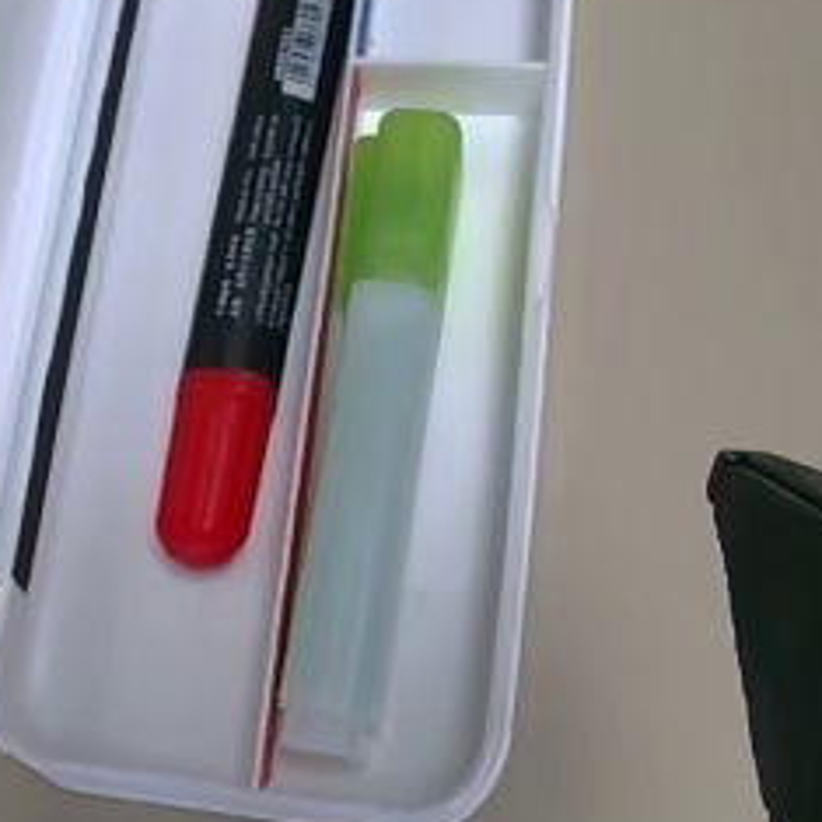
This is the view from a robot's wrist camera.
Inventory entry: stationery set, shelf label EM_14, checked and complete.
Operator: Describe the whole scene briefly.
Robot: A white case with compartments lies on a plain beige-grey surface. Inside it are a black marker with a red end and a pale, translucent highlighter with a green cap. A dark object, probably part of the gripper, shows at the lower right.
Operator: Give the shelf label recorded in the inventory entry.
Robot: Shelf label EM_14
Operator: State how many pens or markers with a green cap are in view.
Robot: There is one with a green cap.
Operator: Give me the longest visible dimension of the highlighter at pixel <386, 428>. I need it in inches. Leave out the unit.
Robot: 4.4
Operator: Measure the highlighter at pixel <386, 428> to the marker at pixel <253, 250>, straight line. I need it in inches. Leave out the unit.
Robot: 1.6
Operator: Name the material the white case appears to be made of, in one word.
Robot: Plastic
